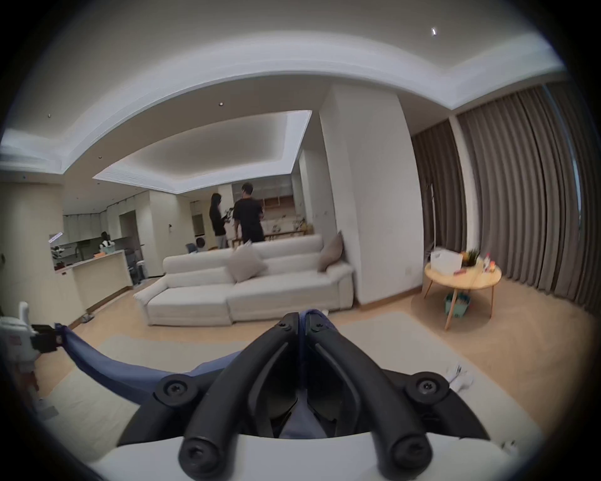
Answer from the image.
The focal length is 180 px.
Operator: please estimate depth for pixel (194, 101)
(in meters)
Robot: 1.210 meters
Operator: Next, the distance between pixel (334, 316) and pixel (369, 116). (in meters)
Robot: 2.038 meters
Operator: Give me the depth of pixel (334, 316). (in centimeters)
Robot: 167.7 centimeters
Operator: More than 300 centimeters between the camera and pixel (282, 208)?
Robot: yes
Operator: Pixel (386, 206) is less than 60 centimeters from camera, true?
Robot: no
